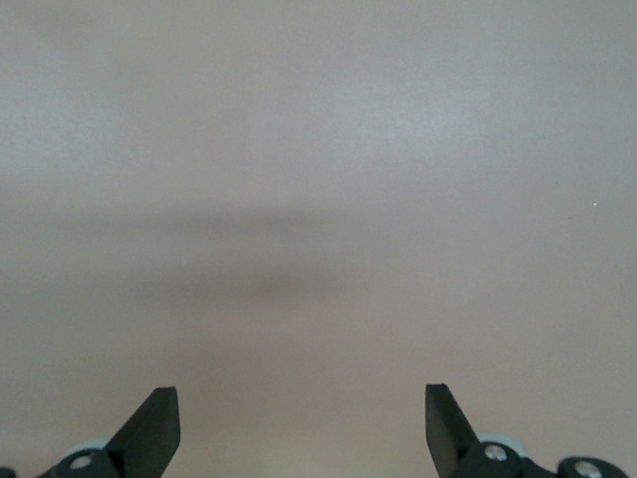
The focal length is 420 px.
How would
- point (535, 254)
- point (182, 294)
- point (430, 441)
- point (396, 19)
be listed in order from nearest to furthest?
1. point (430, 441)
2. point (396, 19)
3. point (535, 254)
4. point (182, 294)

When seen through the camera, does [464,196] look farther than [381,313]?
No

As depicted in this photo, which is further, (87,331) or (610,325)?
(87,331)

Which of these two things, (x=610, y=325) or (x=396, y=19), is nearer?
(x=396, y=19)

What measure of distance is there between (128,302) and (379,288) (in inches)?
15.49

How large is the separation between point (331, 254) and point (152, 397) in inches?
19.30

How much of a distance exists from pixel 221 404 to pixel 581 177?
65.4 centimetres

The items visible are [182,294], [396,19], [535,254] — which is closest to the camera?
[396,19]

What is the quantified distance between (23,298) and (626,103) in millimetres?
948

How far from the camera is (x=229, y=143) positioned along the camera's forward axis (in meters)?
0.613

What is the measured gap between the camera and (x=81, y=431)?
0.715 meters

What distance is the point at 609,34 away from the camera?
55.3 cm

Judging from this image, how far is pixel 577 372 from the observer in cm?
64.4

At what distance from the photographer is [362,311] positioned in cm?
64.7

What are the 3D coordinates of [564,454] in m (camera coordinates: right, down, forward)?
(0.404, 0.354, 0.671)

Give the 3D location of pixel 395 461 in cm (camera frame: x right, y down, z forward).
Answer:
(12.8, 36.9, 69.1)

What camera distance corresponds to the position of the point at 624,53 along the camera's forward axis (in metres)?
0.556

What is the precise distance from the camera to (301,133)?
0.604 metres

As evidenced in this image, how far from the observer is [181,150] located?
619 millimetres

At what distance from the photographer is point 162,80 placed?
602 mm

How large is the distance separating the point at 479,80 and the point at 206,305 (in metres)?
0.520

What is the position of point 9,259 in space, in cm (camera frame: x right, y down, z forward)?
(-48.3, 3.1, 66.5)

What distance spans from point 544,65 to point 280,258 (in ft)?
1.514
